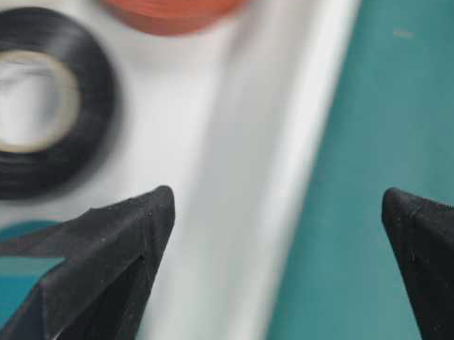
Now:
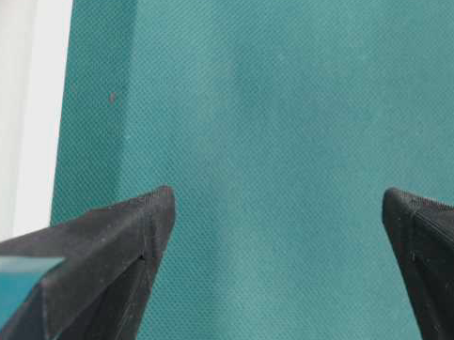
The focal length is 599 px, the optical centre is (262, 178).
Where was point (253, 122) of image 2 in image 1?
hidden
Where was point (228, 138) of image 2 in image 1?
hidden
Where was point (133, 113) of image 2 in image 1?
[328, 200]
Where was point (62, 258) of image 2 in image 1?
on the gripper
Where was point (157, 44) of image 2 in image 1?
[358, 138]
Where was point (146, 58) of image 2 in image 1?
[346, 150]
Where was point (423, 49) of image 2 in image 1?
out of view
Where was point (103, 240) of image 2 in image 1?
on the gripper
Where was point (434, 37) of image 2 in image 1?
out of view
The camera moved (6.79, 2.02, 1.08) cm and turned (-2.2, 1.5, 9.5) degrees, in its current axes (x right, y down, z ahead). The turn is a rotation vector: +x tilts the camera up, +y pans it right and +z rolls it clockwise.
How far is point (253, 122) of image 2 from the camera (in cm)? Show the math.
Match in image 1: hidden, so can't triangulate
Depth by eye ≈ 22.6 cm
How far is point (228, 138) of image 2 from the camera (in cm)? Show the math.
Match in image 1: hidden, so can't triangulate
Depth by eye ≈ 22.5 cm
